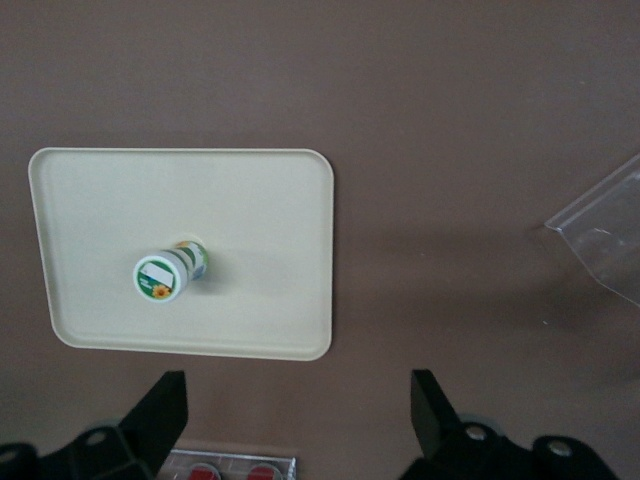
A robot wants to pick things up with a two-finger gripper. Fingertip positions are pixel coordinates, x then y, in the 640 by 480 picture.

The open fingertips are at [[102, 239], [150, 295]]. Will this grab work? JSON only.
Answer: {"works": false, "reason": "slips"}

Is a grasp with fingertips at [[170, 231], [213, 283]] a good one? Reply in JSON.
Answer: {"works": false, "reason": "slips"}

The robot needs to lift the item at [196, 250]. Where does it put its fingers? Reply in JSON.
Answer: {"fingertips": [[150, 243], [189, 298]]}

